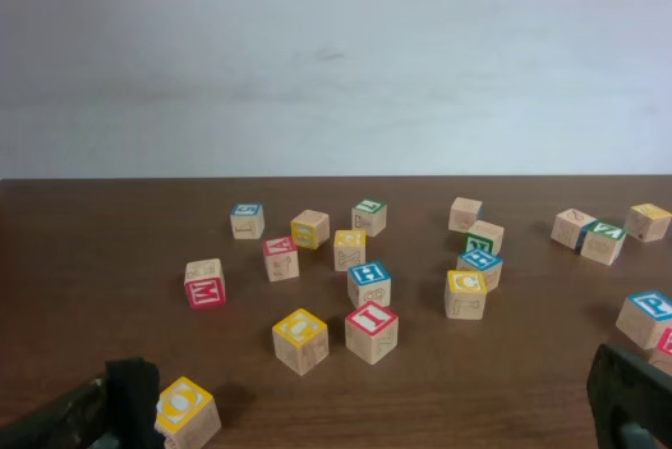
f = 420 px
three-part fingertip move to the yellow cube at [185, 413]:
104mm left; 134mm down; 103mm forward
